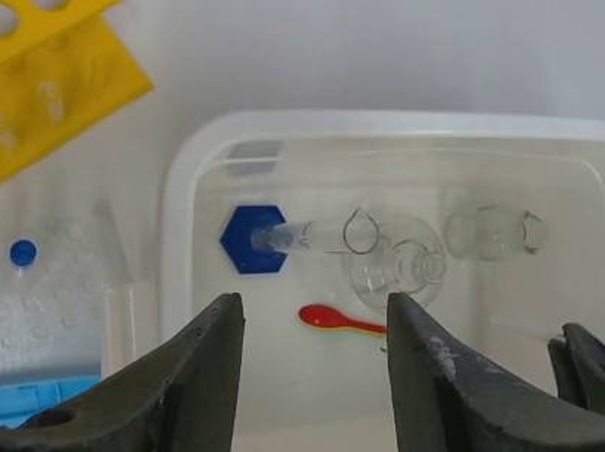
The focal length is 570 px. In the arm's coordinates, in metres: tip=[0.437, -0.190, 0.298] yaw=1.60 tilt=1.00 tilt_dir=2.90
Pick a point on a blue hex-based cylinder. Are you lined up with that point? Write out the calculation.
Blue hex-based cylinder: at (254, 240)
Going straight down, the gripper lands at: (165, 284)
Gap right in the picture ≈ 0.063 m
Gap up in the picture ≈ 0.032 m
Picture right, in the arm's axes = (cos(yaw), sin(yaw)) = (cos(1.60), sin(1.60)) = (-0.029, 1.000)
Picture up, in the arm's axes = (-sin(yaw), cos(yaw)) = (-1.000, -0.029)
Move = gap right × picture right + gap up × picture up = 0.063 × (-0.029, 1.000) + 0.032 × (-1.000, -0.029) = (-0.034, 0.062) m
Target = tip + move = (0.437, -0.190) + (-0.034, 0.062) = (0.403, -0.128) m
Length of the move = √((-0.034)² + 0.062²) = 0.071 m
Lined up (within 0.02 m)? 0.071 ≥ 0.02, so no
